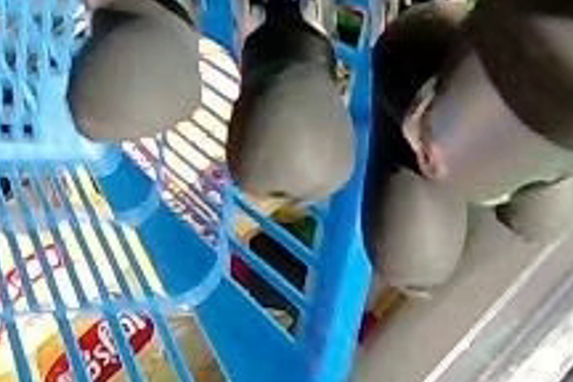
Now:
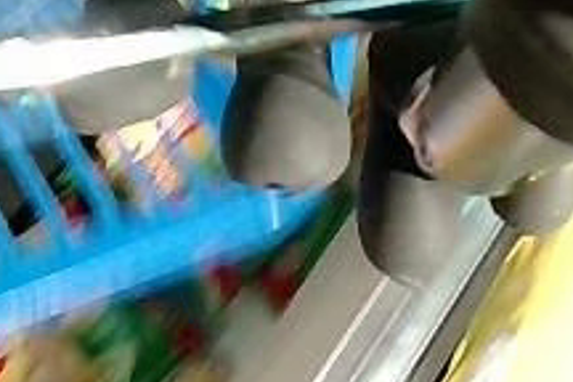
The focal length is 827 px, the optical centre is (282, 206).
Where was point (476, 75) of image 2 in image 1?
on the gripper
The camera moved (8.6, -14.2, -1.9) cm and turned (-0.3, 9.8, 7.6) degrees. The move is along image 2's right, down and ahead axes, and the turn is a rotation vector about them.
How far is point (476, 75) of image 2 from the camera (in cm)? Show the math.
Same point in image 1: it moves with the camera, so can't triangulate
Depth ≈ 8.8 cm
